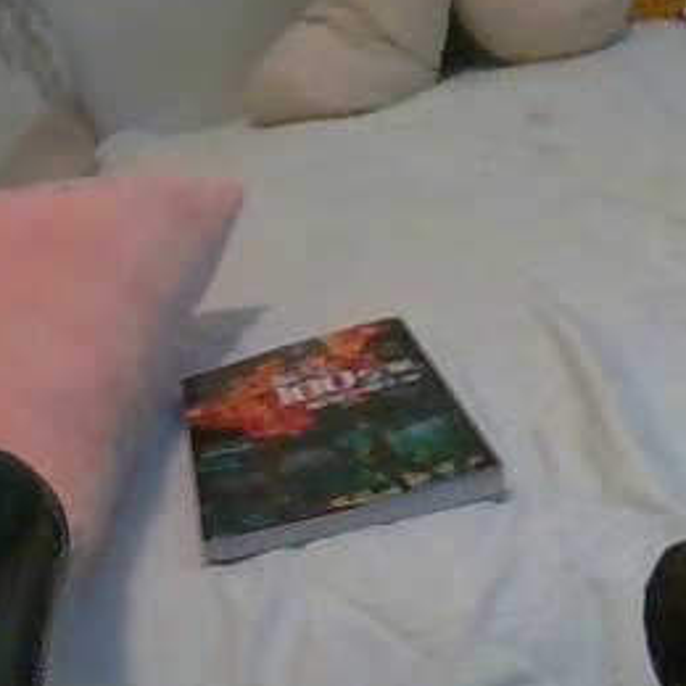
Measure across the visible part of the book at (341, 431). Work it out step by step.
Real size ≈ 13.7 cm
Opposite edges: (193, 467), (457, 404)
Size in the image = √((457 - 193)² + (467 - 404)²) = 271 px
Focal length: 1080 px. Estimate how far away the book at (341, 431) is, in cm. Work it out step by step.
Depth = focal length × real size / size in the image = 1080 × 13.7 / 271 = 54.6 cm
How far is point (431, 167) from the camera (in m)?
0.978
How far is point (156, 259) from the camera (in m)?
0.590
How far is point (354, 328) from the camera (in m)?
0.655
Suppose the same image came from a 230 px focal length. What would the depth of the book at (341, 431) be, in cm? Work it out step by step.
Depth = focal length × real size / size in the image = 230 × 13.7 / 271 = 11.6 cm
